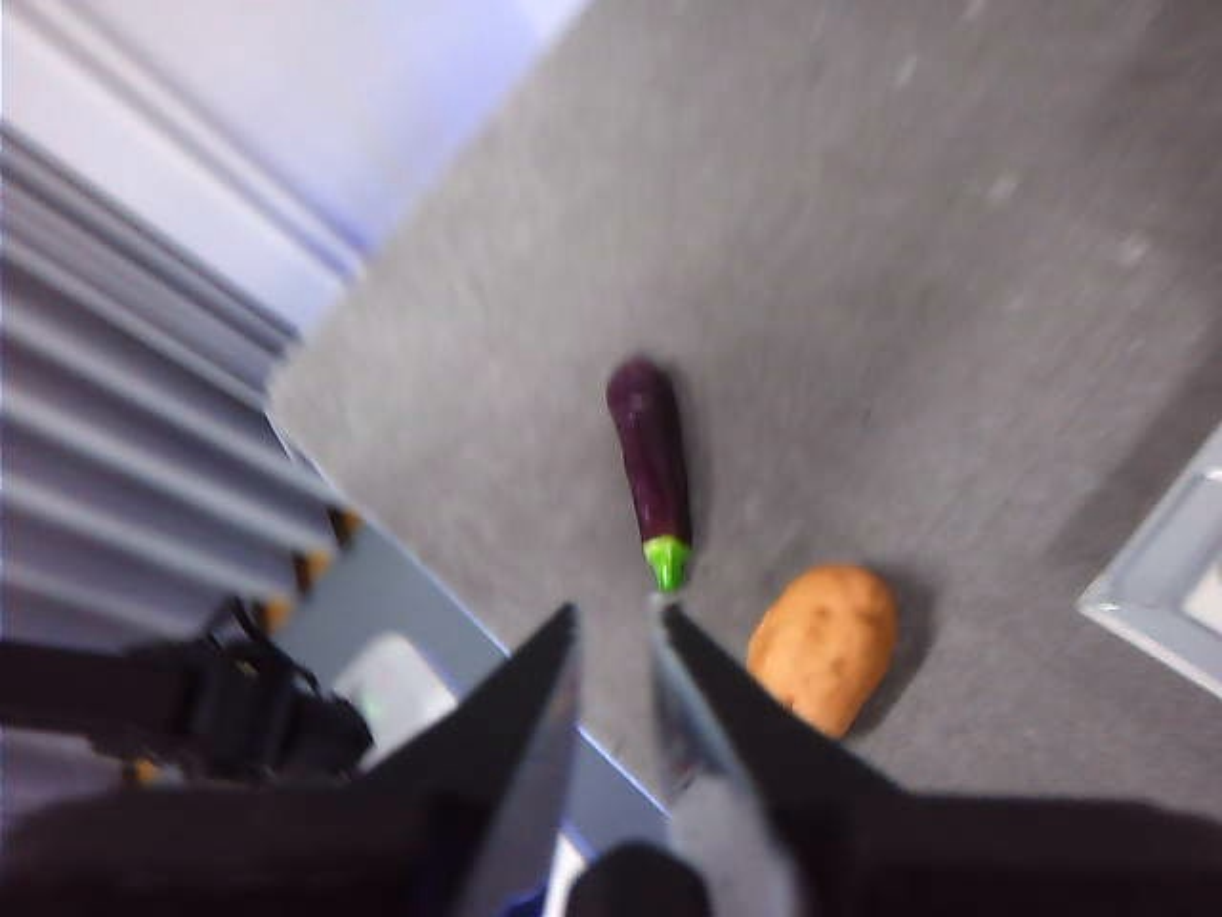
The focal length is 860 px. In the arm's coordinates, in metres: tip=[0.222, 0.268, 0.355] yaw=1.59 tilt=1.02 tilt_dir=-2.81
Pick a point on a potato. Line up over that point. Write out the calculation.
Potato: pixel (825, 648)
Spot straight below the gripper: (947, 885)
Offset right in the image ≈ -0.030 m
Offset up in the image ≈ 0.096 m
Image right, in the arm's axes = (cos(yaw), sin(yaw)) = (cos(1.59), sin(1.59)) = (-0.019, 1.000)
Image up, in the arm's axes = (-sin(yaw), cos(yaw)) = (-1.000, -0.019)
Move = offset right × image right + offset up × image up = -0.030 × (-0.019, 1.000) + 0.096 × (-1.000, -0.019) = (-0.095, -0.032) m
New position = tip + move = (0.222, 0.268) + (-0.095, -0.032) = (0.127, 0.236) m
Distance to move = √((-0.095)² + (-0.032)²) = 0.100 m
Lined up before the move (within 0.02 m)? 0.100 ≥ 0.02, so no
